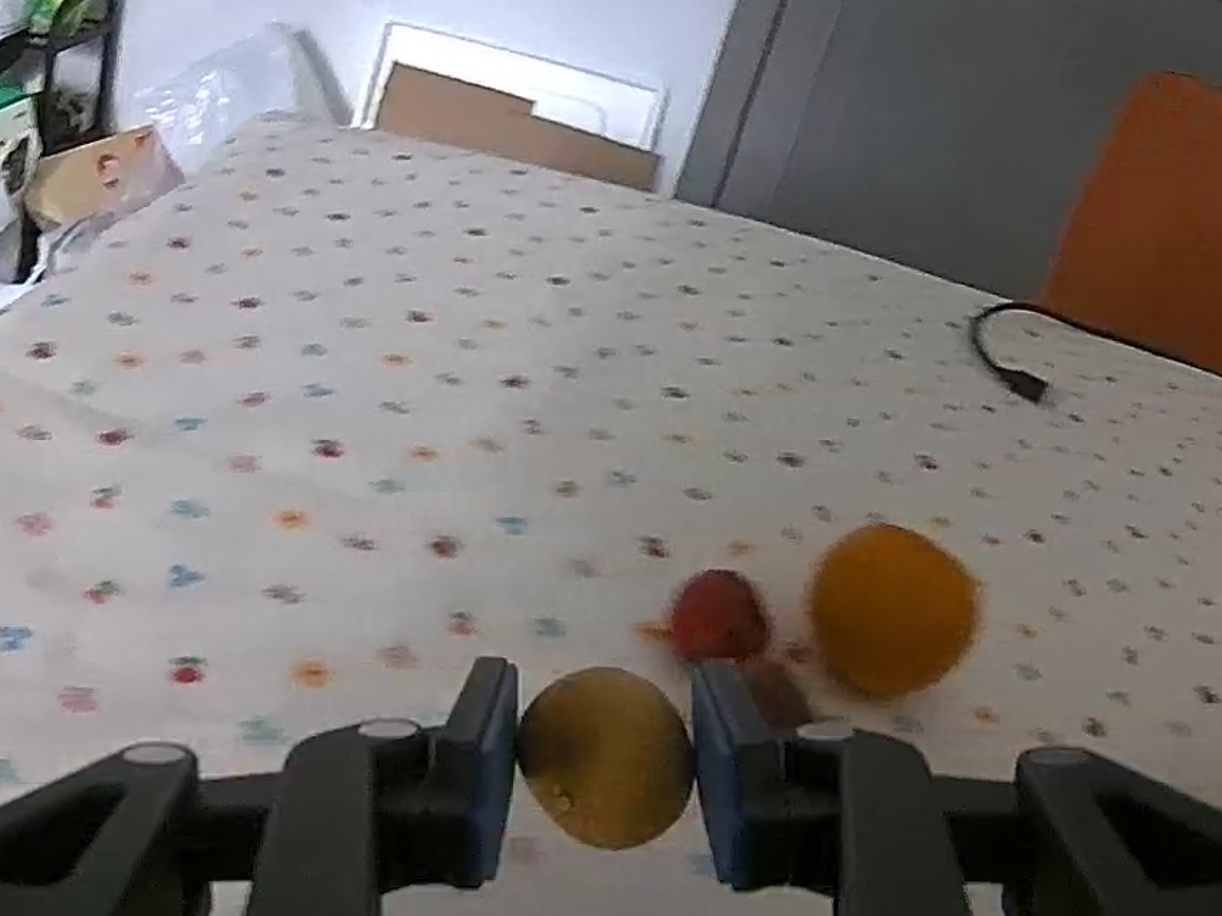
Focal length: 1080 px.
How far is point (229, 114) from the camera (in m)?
1.439
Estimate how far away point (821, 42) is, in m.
1.579
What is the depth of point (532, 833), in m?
0.192
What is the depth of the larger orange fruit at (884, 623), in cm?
25.2
